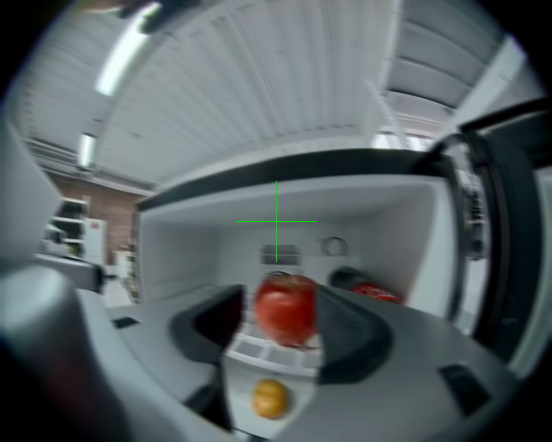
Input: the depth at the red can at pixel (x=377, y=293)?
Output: About 0.10 metres
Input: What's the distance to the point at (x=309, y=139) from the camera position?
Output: About 1.88 metres
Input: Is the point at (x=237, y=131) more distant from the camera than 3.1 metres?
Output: Nope
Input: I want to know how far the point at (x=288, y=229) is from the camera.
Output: About 0.29 metres
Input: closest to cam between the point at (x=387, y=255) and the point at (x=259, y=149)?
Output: The point at (x=387, y=255)
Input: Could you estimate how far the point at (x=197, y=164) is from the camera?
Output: About 2.52 metres
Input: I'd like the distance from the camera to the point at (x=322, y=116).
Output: About 1.59 metres
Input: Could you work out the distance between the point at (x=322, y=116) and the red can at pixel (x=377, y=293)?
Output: About 2.27 metres
